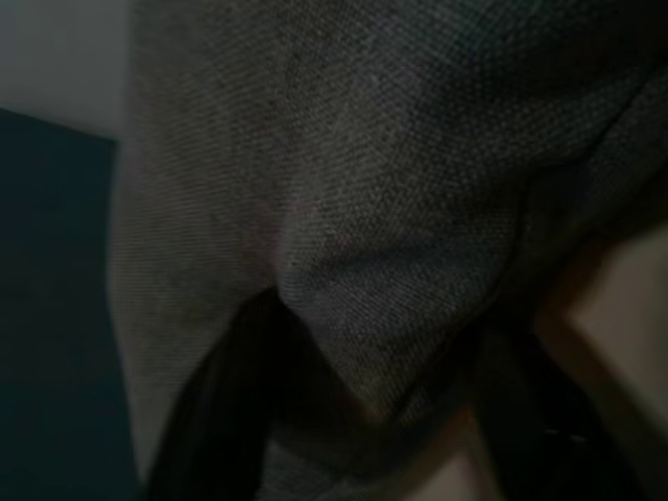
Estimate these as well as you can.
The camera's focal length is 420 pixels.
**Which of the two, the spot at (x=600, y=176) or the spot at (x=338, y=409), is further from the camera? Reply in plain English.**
Seen from the camera, of the spot at (x=600, y=176) and the spot at (x=338, y=409) the further one is the spot at (x=338, y=409).

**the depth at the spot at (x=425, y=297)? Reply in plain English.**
By my estimate, the spot at (x=425, y=297) is 7.4 centimetres from the camera.

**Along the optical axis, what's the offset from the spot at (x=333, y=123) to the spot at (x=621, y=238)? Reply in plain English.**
Relative to the camera, the spot at (x=621, y=238) is deeper than the spot at (x=333, y=123) by 2.0 centimetres.

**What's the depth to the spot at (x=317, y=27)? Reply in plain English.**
The camera depth at the spot at (x=317, y=27) is 6.7 centimetres.

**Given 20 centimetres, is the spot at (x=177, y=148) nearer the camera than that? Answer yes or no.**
yes

